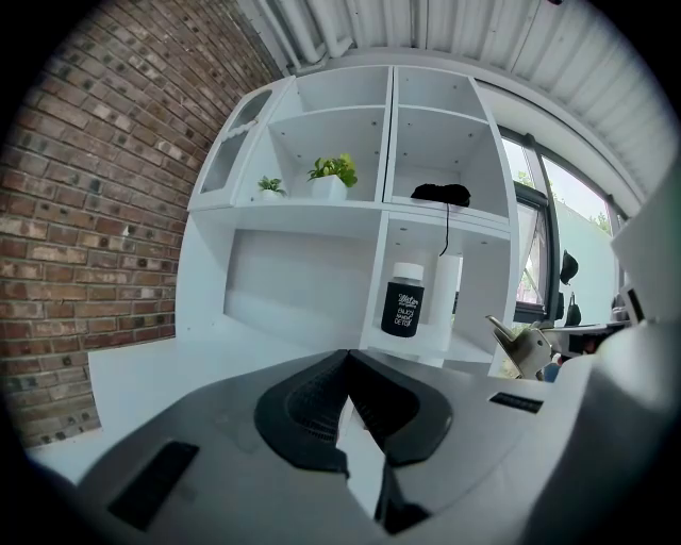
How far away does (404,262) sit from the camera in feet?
1.773

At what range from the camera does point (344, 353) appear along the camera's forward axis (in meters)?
0.100

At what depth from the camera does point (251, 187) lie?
418 millimetres

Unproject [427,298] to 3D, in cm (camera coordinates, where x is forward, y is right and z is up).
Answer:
(53.9, 30.3, -9.3)

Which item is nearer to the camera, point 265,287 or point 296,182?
point 296,182

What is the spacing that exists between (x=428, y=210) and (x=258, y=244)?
728 mm

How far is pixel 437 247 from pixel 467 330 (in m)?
0.230

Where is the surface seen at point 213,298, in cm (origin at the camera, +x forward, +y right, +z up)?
(60.4, -58.2, -11.5)

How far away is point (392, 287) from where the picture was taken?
1.074 ft

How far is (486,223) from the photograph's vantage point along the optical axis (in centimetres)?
23.7

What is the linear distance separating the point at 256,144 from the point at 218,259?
1.629 feet

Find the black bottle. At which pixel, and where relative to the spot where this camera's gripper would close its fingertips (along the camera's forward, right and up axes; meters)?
(402,300), offset (0.198, 0.111, -0.002)

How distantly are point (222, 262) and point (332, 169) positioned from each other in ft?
2.061

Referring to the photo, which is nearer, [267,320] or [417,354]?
[417,354]

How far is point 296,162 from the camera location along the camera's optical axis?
1.907 feet

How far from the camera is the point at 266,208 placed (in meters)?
0.370

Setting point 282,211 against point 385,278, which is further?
point 385,278

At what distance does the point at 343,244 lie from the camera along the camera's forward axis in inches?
24.72
